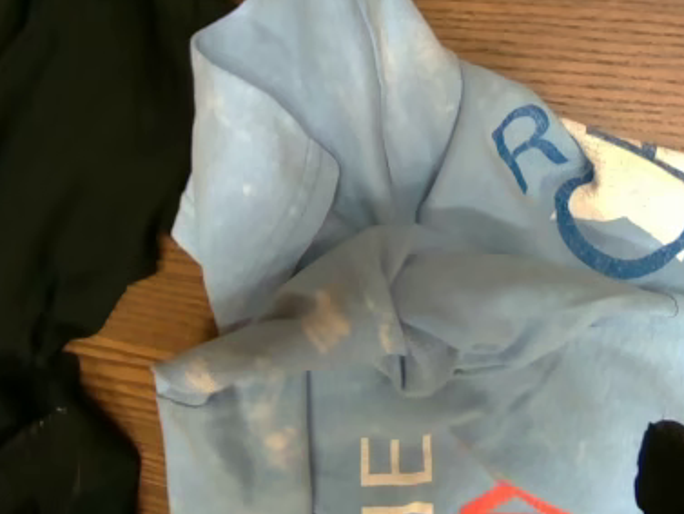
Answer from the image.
### Taking depth into account, what's the distance between the point at column 625, row 380 and the lettering at pixel column 605, row 206?
Options: 15.0 centimetres | 7.3 centimetres
7.3 centimetres

### From the camera, how far is the point at column 488, row 427?
Options: 49.2 centimetres | 7.1 centimetres | 13.5 centimetres | 25.8 centimetres
25.8 centimetres

### Depth estimate for the point at column 300, row 431, please.
Options: 2.7 centimetres | 26.1 centimetres | 12.3 centimetres | 5.8 centimetres
26.1 centimetres

### does the point at column 625, row 380 sit further than 60 centimetres away from the lens
Options: No | Yes
No

### Give me the depth of the lettering at pixel column 605, row 206.
Options: 48.4 centimetres | 11.9 centimetres | 24.0 centimetres
24.0 centimetres

